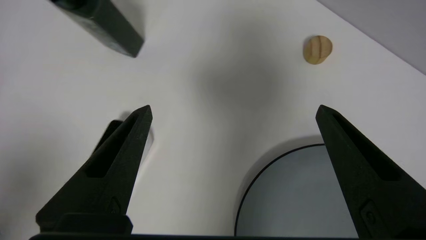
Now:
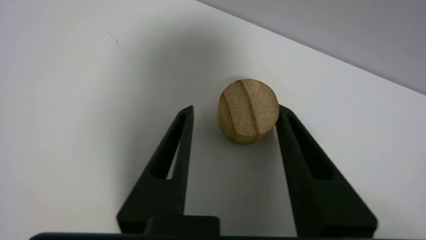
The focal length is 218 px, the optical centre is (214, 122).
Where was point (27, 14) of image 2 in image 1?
out of view
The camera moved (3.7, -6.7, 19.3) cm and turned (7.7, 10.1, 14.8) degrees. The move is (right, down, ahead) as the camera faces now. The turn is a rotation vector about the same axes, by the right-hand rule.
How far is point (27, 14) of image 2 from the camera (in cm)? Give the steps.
In image 1: out of view, so can't triangulate
Depth by eye ≈ 18.4 cm
